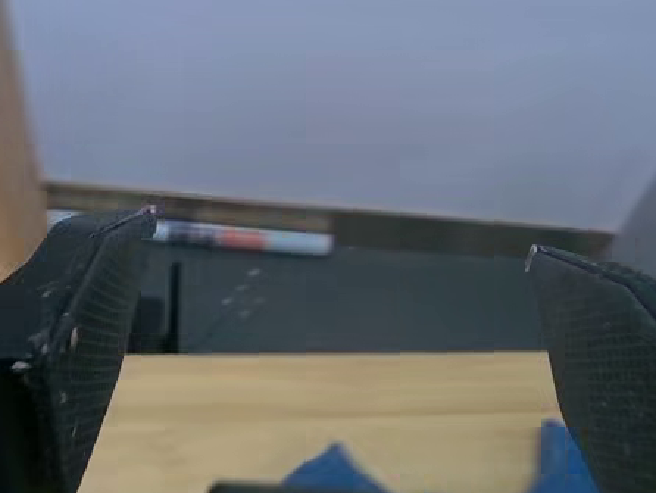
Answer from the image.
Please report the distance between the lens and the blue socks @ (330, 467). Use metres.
I'd say 0.248 m.
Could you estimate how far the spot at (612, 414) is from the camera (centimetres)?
That's 8.0 cm.
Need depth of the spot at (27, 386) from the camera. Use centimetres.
I'd say 6.0 cm.
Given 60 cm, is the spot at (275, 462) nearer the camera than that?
Yes
